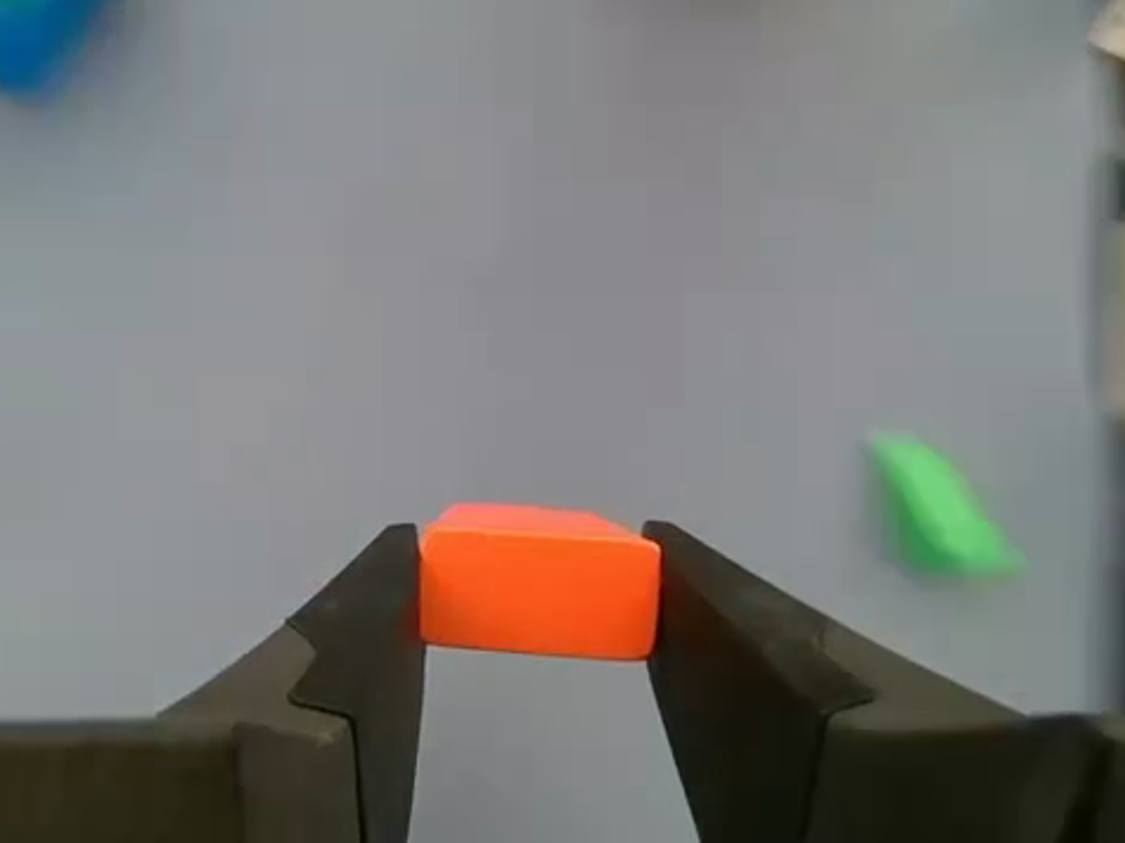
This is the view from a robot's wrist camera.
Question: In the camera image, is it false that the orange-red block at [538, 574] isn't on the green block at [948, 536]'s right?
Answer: no

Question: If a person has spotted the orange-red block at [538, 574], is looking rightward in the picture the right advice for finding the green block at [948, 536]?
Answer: yes

